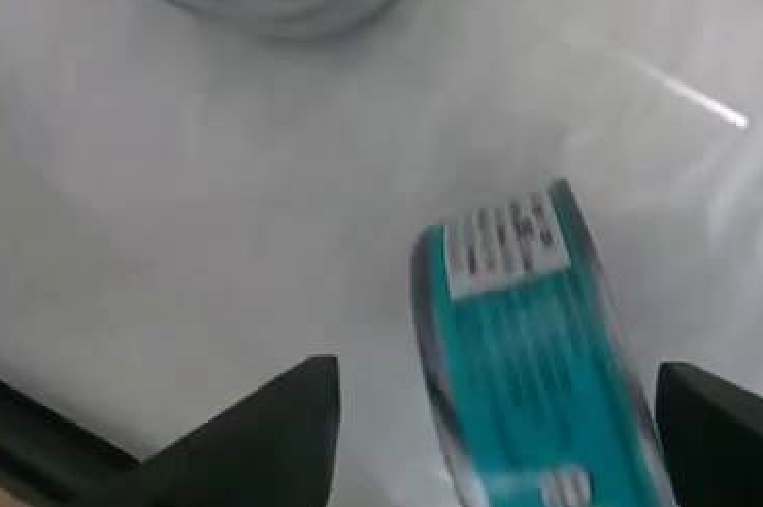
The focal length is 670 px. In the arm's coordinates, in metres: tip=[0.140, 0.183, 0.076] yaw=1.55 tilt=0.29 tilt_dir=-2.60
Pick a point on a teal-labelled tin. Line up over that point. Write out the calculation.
Teal-labelled tin: at (543, 390)
Spot straight below the gripper: (505, 382)
Offset right in the picture ~ 0.006 m
Offset up in the picture ~ 0.000 m
Picture right, in the arm's axes = (cos(yaw), sin(yaw)) = (cos(1.55), sin(1.55)) = (0.021, 1.000)
Picture up, in the arm's axes = (-sin(yaw), cos(yaw)) = (-1.000, 0.021)
Move = offset right * picture right + offset up * picture up = 0.006 * (0.021, 1.000) + 0.000 * (-1.000, 0.021) = (0.000, 0.006) m
Goal = tip + move = (0.140, 0.183) + (0.000, 0.006) = (0.140, 0.189) m
Length of the move = sqrt(0.000**2 + 0.006**2) = 0.006 m
Lined up to begin with (within 0.02 m)? 0.006 < 0.02, so yes
